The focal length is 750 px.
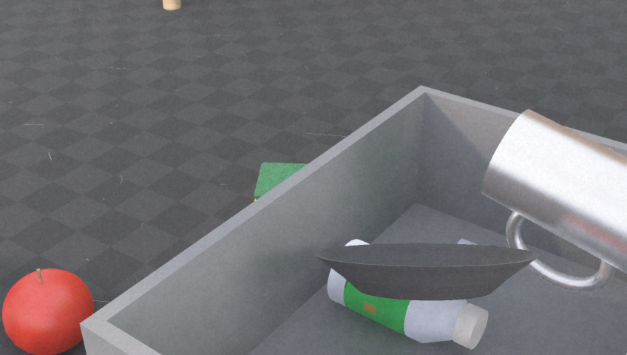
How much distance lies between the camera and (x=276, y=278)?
21.69 inches

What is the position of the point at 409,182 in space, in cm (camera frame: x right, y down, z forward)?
(8.9, 0.4, 69.3)

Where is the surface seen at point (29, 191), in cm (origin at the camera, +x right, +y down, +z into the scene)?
(-28.3, 1.4, 74.4)

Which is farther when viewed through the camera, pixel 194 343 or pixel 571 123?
pixel 571 123

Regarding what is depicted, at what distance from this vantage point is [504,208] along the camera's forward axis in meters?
0.662

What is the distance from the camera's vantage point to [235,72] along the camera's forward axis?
0.989m

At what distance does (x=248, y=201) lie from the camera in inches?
28.68

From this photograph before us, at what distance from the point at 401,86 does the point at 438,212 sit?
0.931ft

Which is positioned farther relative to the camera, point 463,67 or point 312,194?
point 463,67

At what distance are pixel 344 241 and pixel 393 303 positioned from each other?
0.095 m

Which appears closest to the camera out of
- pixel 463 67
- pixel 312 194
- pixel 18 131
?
pixel 312 194

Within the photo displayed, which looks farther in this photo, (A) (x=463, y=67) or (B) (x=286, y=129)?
(A) (x=463, y=67)

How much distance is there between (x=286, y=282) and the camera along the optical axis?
0.565m

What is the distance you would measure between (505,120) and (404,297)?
0.231m

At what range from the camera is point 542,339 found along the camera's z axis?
0.563 metres

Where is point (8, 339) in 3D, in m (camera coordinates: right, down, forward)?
(-0.233, 0.123, 0.570)

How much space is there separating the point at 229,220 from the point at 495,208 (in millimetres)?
279

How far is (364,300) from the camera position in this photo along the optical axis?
0.557m

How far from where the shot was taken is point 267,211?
512 mm

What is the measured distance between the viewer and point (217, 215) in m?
0.708

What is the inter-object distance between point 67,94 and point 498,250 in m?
0.614

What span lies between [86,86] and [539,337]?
25.41 inches

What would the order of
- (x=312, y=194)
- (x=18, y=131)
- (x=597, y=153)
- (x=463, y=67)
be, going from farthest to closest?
(x=463, y=67) → (x=18, y=131) → (x=312, y=194) → (x=597, y=153)
